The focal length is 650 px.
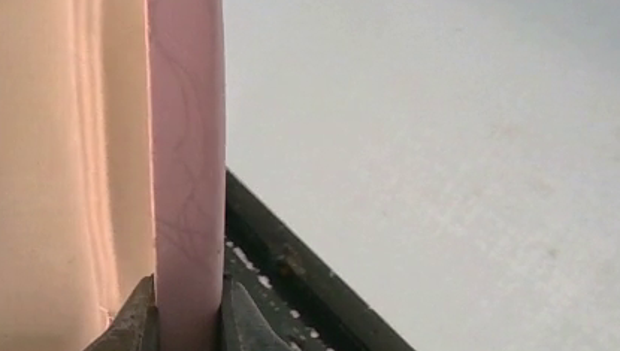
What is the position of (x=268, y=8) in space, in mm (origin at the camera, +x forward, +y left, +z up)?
(400, 27, 101)

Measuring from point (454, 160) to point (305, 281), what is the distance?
12.9cm

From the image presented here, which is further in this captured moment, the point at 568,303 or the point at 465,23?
the point at 465,23

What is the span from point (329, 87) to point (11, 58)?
0.229m

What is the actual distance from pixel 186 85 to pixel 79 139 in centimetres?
8.0

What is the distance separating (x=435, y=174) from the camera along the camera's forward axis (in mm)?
335

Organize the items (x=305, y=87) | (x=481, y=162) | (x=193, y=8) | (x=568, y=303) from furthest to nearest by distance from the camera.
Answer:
(x=305, y=87)
(x=481, y=162)
(x=568, y=303)
(x=193, y=8)

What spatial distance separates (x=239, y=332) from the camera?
0.106 m

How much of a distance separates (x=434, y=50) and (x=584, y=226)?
107mm

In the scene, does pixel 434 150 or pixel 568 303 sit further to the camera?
pixel 434 150

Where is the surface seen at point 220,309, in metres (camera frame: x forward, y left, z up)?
(0.118, 0.017, -0.025)

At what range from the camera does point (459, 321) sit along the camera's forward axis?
1.088 feet

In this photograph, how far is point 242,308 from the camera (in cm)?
11.8

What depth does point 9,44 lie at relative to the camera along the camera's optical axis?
16.4 cm

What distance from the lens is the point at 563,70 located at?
294 millimetres

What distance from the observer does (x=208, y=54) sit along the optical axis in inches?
4.21

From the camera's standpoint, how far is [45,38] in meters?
0.166

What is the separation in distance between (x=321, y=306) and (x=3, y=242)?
0.821 ft

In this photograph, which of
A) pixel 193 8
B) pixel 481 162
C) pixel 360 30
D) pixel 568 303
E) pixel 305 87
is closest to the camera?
pixel 193 8

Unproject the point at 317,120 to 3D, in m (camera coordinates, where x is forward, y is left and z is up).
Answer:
(0.382, -0.002, 0.031)

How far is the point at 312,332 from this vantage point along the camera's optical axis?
39.4 cm

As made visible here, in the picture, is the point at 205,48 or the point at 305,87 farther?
the point at 305,87

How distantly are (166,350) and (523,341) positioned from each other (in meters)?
0.235
